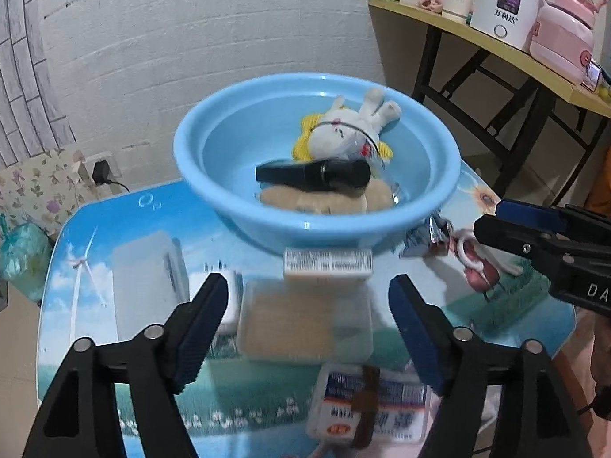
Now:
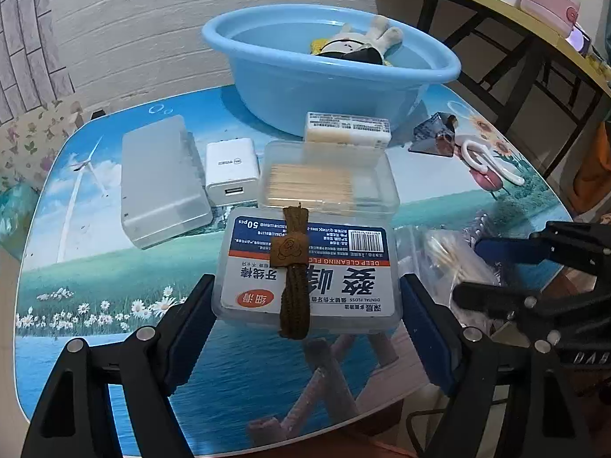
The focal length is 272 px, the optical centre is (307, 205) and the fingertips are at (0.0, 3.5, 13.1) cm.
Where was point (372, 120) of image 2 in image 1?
[353, 253]
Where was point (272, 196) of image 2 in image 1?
[251, 338]
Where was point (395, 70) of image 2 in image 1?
[375, 223]
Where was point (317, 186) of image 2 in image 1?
[296, 324]
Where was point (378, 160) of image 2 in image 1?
[359, 293]
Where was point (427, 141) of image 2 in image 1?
[419, 247]
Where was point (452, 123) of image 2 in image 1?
[446, 226]
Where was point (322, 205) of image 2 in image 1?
[299, 345]
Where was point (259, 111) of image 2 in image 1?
[242, 227]
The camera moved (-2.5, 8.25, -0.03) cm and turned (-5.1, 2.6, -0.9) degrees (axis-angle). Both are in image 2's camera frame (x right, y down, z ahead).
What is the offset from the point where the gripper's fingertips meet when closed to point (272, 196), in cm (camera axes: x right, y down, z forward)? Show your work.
Same point in image 1: (251, 338)
Lens distortion: too large to triangulate
Estimated depth ≈ 18.8 cm
Right of the camera = (x - centre x) × depth / focal length = (272 - 307) × 18.8 / 272 = -2.4 cm
Down from the camera = (y - centre y) × depth / focal length = (196 - 205) × 18.8 / 272 = -0.6 cm
Offset = (right, down, depth) - fingertips = (-2.4, -0.6, 18.8) - (0.0, 3.5, 13.1) = (-2.4, -4.1, 5.7) cm
Between the fingers? no
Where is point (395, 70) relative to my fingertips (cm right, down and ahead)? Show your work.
Same point in image 1: (375, 223)
Lens distortion: too large to triangulate
Estimated depth ≈ 15.0 cm
Right of the camera ≈ 5.6 cm
Down from the camera ≈ -8.5 cm
Offset = (right, down, depth) - fingertips = (5.6, -8.5, 15.0) - (0.0, 3.5, 13.1) = (5.6, -12.0, 1.9) cm
Between the fingers? no
